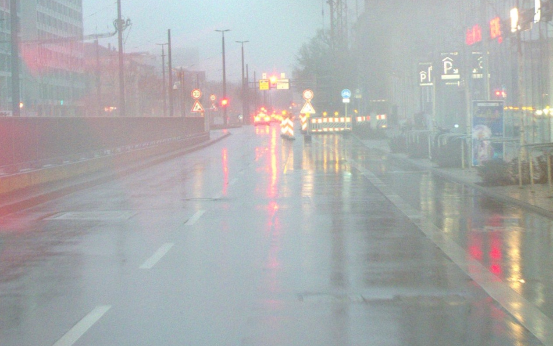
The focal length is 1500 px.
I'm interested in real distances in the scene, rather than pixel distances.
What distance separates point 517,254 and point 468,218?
79 centimetres

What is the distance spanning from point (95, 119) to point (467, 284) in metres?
17.4

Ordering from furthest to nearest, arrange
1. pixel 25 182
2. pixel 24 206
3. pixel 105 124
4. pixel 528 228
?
pixel 105 124 → pixel 25 182 → pixel 24 206 → pixel 528 228

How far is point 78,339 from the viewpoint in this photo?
10.3 meters

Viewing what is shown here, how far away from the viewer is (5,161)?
25.2 metres

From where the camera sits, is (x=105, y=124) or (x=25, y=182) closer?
(x=25, y=182)

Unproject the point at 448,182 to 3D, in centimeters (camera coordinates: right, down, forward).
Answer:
(227, 13, 1981)

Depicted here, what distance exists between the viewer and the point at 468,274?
64.5 feet

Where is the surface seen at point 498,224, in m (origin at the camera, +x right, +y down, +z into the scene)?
(2.91, 0.66, 19.67)

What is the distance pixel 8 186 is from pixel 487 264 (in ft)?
29.3

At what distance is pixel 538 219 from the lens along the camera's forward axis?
1964 cm

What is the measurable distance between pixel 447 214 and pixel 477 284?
100cm

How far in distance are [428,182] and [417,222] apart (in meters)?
0.55

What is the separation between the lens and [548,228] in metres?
19.6

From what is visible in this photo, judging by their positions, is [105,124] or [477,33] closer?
[477,33]

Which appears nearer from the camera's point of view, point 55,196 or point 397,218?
point 397,218

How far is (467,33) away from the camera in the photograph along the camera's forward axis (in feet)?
64.3

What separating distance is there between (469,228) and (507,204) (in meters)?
0.63

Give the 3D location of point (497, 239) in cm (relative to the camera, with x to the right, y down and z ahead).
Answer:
(289, 86, 1965)

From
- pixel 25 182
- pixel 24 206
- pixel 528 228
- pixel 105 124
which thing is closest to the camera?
pixel 528 228

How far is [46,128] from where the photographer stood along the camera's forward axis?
29.2m

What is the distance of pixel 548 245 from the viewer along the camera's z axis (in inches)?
764

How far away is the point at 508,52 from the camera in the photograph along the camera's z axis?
19636 millimetres
